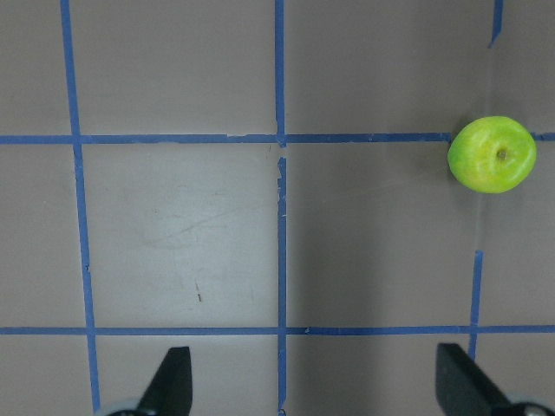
**Question:** To aim at the apple, where should the TCP go, across and up or down? Tell me briefly.
**Answer:** Approximately 20 centimeters to the right and 9 centimeters up.

**Question:** Can you tell how far the apple is from the camera? Tell me briefly.
**Answer:** About 40 centimeters.

